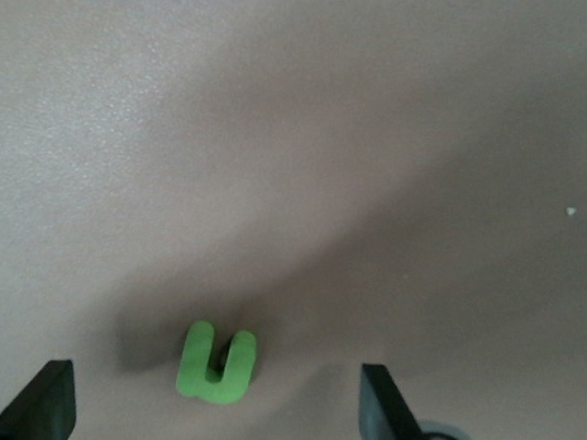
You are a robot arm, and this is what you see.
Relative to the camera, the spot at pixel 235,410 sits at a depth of 0.173m.
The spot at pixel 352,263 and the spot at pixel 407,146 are 0.041m apart.
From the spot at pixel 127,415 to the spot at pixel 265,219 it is 0.088m.
